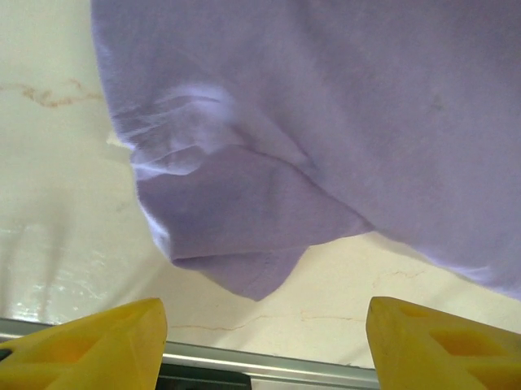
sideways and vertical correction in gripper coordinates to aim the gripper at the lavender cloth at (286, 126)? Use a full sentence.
To line the gripper up with the lavender cloth at (286, 126) in its own frame, it should move 1.0 centimeters to the right and 3.7 centimeters up.

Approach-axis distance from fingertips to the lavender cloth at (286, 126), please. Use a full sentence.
The remaining forward travel before the fingers are even with the lavender cloth at (286, 126) is 7.7 centimeters.

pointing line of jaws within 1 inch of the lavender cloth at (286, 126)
no

